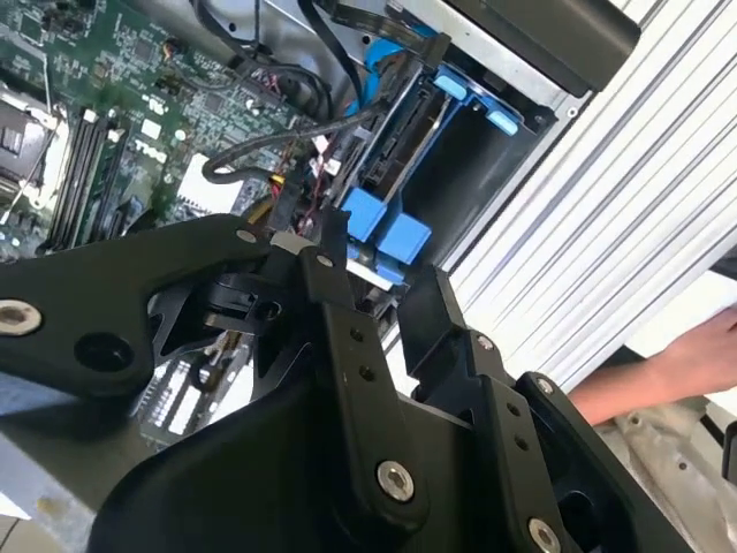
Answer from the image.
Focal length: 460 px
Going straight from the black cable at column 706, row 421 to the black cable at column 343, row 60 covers 41.7 inches.
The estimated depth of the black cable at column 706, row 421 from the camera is 36.3 inches.
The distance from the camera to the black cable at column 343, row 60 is 10.1 inches.
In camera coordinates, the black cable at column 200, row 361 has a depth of 17.6 inches.
